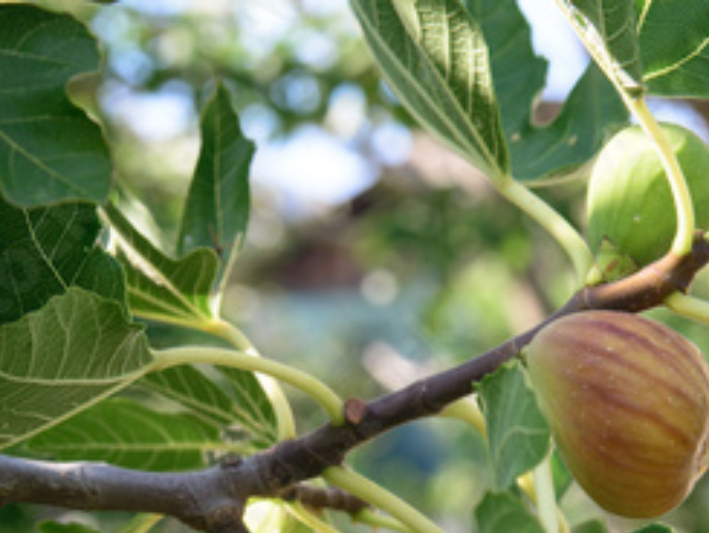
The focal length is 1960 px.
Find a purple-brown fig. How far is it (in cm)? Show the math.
Pixel: (629, 409)
Edges: (565, 317), (687, 493)
Size in pixels = √((687 − 565)² + (493 − 317)²) = 214 px
Real size ≈ 4.7 cm
Distance = focal length × real size ÷ size in pixels = 1960 × 4.7 ÷ 214 = 43.0 cm
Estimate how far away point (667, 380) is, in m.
0.432
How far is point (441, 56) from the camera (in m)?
0.459
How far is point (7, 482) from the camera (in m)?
0.466
